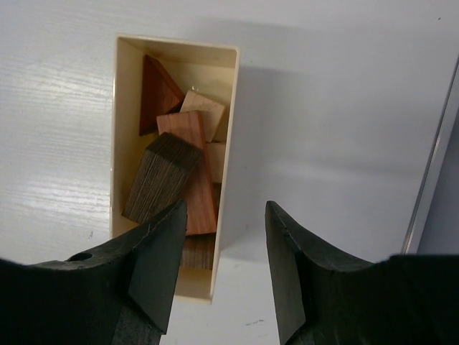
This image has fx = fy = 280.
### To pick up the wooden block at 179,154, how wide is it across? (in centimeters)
3.1 cm

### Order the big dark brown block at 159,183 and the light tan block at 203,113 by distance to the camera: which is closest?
the big dark brown block

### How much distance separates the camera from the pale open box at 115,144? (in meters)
0.177 m

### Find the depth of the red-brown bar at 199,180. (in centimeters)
20.2 cm

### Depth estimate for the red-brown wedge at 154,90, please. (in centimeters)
20.6 cm

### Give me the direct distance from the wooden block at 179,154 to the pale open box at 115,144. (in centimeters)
4.1 cm

